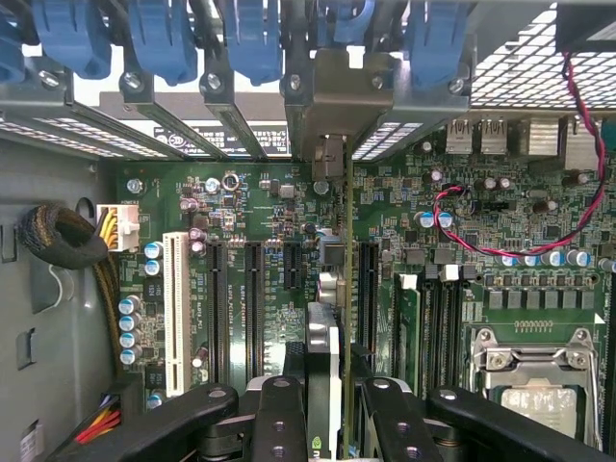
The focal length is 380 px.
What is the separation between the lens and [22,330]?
0.15m

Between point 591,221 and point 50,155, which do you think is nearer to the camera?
point 50,155

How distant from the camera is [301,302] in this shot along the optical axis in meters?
0.21

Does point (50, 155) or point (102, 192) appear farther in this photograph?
point (102, 192)

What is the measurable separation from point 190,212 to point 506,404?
20.3 centimetres

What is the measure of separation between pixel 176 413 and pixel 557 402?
0.21 meters

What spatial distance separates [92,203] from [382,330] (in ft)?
0.55

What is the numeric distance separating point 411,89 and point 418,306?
0.373ft

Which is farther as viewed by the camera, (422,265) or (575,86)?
(422,265)

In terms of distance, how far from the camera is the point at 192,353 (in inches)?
8.09

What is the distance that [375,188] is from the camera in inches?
8.09

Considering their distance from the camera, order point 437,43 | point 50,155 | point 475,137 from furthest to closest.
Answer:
point 475,137
point 50,155
point 437,43

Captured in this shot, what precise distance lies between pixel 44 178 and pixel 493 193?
0.711 feet

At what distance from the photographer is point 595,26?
70 mm

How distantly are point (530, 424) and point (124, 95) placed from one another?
0.12 metres

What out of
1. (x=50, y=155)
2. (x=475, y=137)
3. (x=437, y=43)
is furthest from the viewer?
(x=475, y=137)

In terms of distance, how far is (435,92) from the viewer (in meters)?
0.10

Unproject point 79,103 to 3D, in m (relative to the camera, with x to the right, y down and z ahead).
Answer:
(-0.060, -0.035, 0.099)

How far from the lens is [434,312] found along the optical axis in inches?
8.13

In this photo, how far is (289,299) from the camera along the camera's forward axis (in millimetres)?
208

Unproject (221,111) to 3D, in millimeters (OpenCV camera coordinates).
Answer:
(-24, -35, 107)

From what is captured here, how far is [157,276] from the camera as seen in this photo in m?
0.20

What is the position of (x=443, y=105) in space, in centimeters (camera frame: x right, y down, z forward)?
(3.5, -3.3, 9.6)
